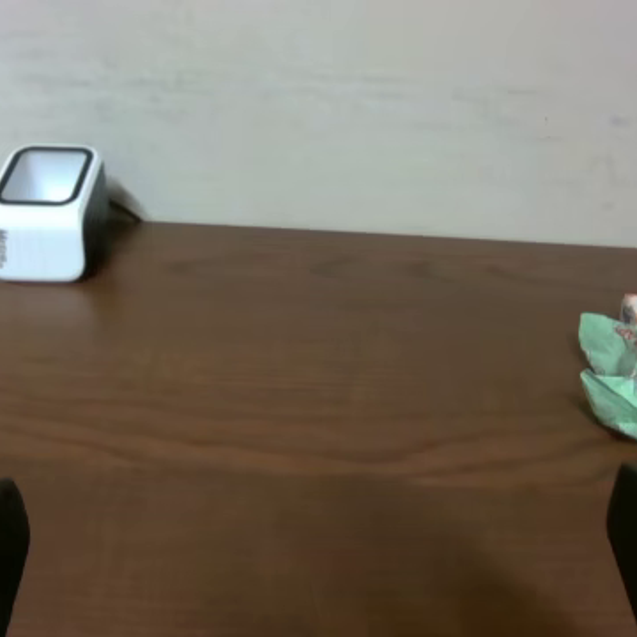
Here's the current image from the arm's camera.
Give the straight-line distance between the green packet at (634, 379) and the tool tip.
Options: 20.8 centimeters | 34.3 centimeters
34.3 centimeters

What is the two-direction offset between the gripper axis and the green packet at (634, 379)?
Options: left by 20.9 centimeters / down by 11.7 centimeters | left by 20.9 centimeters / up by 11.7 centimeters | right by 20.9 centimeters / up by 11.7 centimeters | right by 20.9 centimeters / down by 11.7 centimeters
right by 20.9 centimeters / down by 11.7 centimeters

